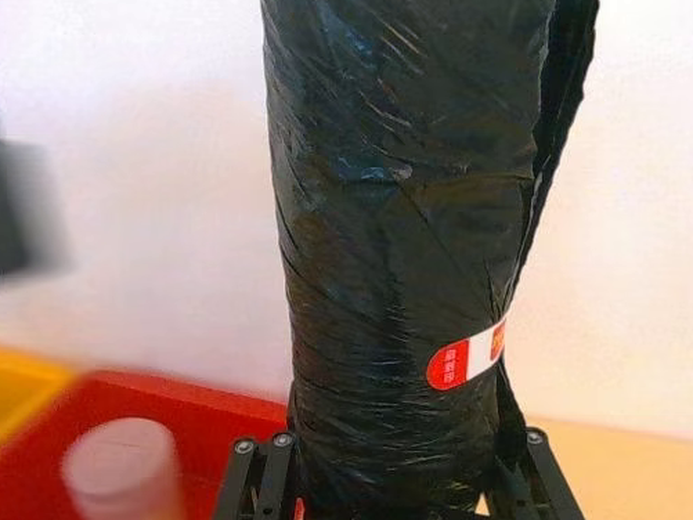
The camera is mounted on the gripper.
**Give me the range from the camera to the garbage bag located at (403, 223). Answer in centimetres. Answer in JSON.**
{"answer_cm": 8}

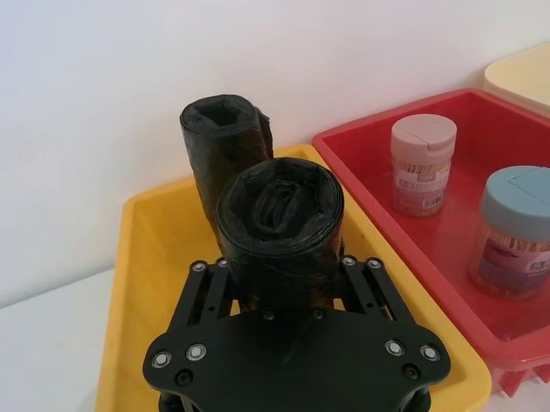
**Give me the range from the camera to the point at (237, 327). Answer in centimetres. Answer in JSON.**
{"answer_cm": 11}

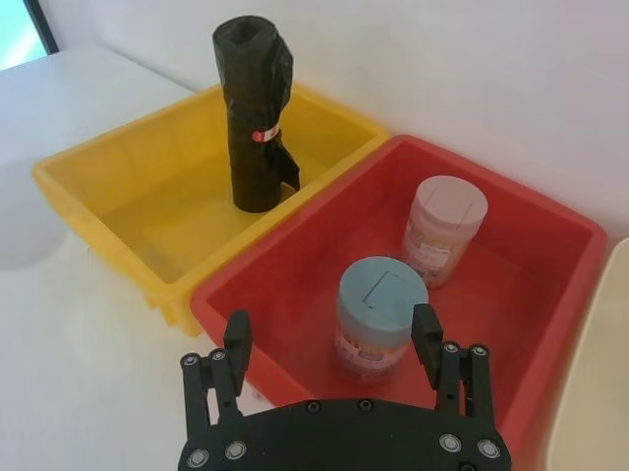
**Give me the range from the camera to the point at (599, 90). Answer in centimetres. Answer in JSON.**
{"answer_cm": 25}

